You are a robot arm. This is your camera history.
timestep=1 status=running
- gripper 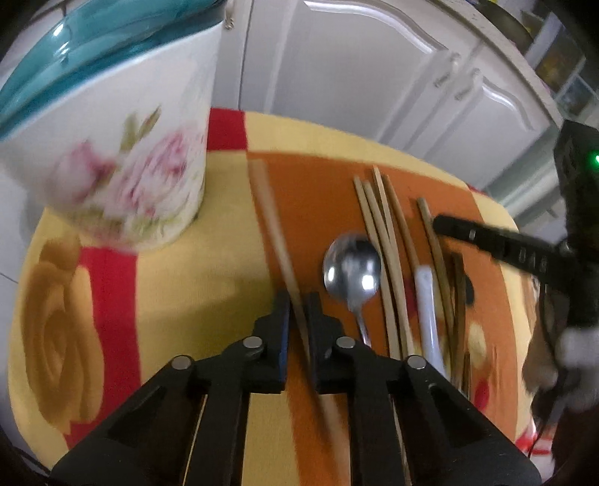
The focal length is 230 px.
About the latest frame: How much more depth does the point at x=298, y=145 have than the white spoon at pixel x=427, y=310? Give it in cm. 4.4 centimeters
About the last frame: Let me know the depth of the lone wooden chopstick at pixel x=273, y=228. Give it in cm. 14.2 centimeters
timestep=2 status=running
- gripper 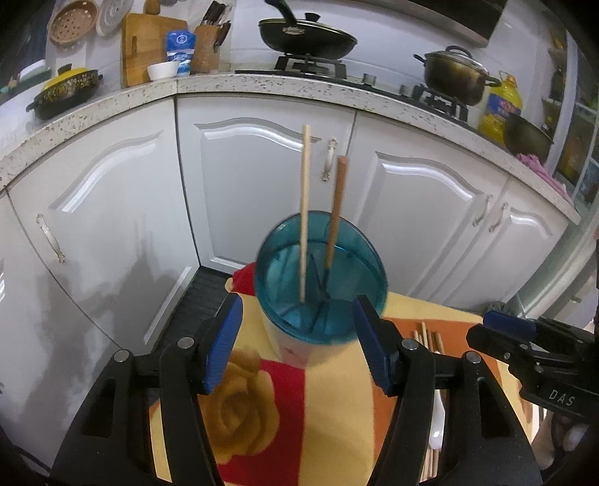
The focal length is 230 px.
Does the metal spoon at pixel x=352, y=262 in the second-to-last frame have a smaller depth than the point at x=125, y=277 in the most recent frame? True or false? true
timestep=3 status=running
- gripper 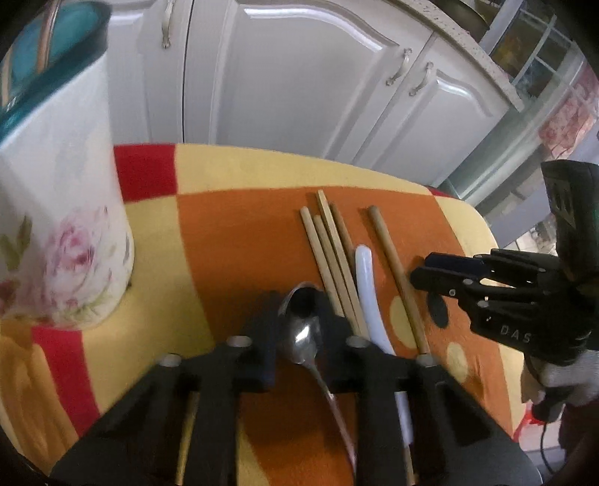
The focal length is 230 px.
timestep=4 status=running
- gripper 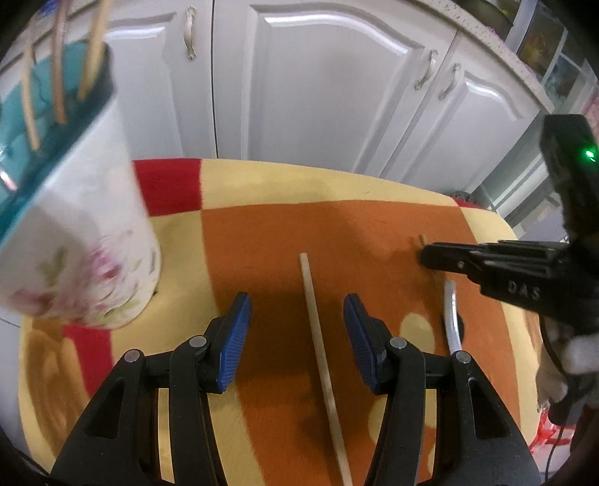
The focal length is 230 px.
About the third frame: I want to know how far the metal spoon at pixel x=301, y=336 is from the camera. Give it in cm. 11.0 centimeters
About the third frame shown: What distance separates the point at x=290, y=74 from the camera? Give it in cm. 35.0 centimeters
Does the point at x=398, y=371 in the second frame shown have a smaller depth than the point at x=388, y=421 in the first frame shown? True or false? false
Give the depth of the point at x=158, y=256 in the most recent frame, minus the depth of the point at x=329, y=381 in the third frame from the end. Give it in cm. -10.0 centimeters
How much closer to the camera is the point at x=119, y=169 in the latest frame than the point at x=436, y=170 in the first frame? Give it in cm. 14.9 centimeters
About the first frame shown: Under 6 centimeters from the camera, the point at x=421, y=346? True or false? false
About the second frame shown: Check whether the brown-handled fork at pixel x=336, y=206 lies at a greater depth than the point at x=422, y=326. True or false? false
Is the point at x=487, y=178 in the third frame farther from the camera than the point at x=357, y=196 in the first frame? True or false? true
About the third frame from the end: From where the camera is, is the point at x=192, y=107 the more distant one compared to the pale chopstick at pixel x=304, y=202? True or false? true
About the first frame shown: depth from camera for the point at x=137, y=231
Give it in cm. 9.4 centimeters
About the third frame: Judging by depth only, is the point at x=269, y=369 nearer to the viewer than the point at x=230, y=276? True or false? true
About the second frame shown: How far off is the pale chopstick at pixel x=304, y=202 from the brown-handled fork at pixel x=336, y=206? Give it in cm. 3.1 centimeters
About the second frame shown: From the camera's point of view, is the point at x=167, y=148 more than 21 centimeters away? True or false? true
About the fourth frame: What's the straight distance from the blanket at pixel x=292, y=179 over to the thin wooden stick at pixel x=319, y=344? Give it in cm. 13.1 centimeters
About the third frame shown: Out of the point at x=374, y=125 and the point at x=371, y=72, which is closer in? the point at x=371, y=72
